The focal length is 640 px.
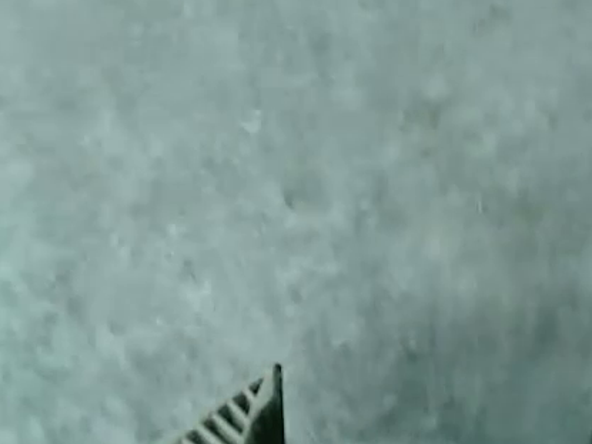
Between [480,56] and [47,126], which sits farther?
[47,126]

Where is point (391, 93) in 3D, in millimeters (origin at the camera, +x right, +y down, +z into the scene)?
(33, -44, 224)

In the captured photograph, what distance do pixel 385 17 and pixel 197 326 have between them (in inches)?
5.14

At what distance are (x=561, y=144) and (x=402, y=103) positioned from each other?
54mm

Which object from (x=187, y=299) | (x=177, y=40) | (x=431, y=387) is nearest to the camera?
(x=431, y=387)

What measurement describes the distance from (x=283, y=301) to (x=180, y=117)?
0.276 ft

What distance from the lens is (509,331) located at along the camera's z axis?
0.579ft

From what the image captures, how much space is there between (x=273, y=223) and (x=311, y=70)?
62 mm

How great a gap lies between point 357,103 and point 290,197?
4.2cm

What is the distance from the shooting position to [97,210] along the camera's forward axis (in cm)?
23.0

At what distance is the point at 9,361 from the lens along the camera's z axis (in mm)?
210

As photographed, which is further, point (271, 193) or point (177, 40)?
point (177, 40)

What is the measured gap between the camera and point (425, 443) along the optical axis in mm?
168

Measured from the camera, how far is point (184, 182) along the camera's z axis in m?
0.227

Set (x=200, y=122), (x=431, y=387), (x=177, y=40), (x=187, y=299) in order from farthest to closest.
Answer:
(x=177, y=40)
(x=200, y=122)
(x=187, y=299)
(x=431, y=387)

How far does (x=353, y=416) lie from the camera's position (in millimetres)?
176

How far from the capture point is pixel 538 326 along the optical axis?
175 millimetres

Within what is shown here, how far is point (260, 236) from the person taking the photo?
0.210m

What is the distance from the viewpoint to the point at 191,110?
24.1cm

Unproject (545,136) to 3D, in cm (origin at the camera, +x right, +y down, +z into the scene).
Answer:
(8.0, -2.7, 20.3)

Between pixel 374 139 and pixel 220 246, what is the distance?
62 mm

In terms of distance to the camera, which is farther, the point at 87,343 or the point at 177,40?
the point at 177,40

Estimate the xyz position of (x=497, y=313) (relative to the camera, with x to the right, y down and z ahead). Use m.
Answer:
(0.058, 0.026, 0.180)
